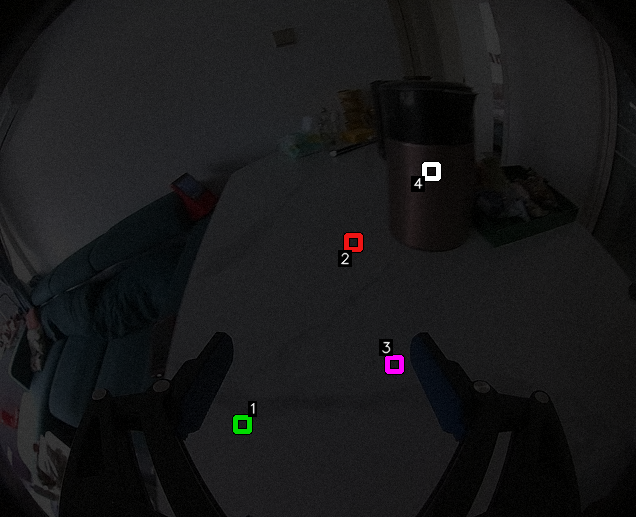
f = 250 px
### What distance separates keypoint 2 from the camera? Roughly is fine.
40 cm

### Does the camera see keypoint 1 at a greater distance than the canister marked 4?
No

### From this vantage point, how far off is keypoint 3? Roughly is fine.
24 cm

